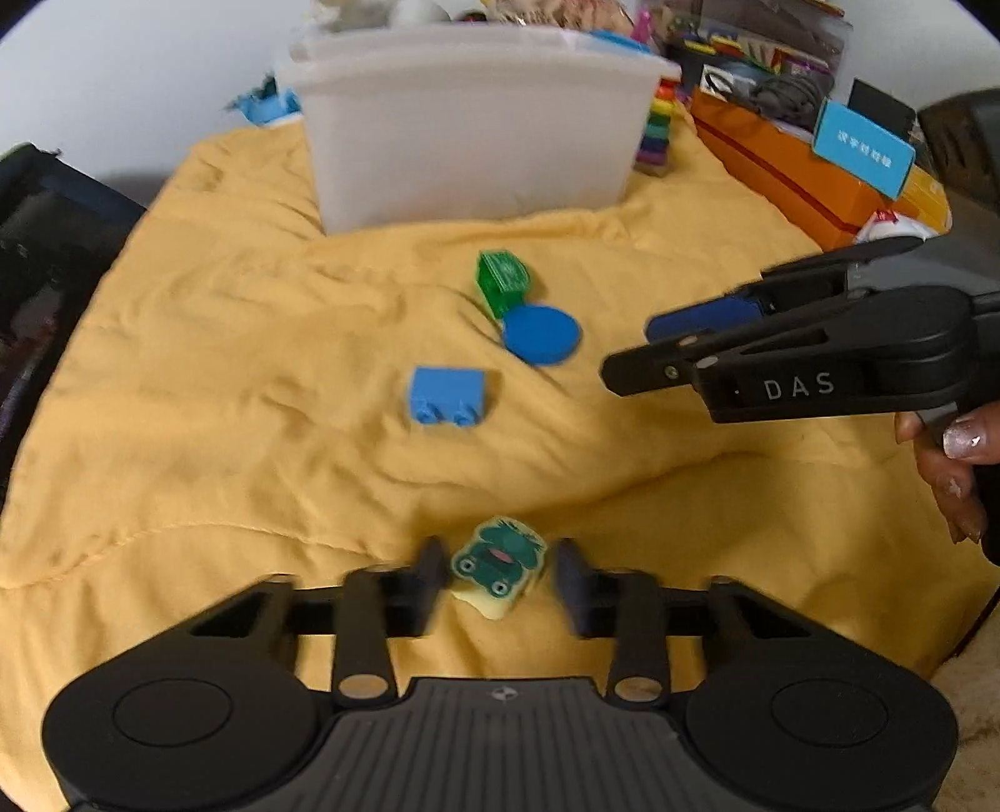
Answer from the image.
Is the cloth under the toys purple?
No, it's yellow.
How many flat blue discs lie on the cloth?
There is one flat blue disc on the cloth.
Can I get the width of the green block at column 503, row 278? Roughly is fine. Reply in plain English.
It's about 27 mm across.
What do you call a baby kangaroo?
A joey.
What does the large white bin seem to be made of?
It seems to be made of plastic.
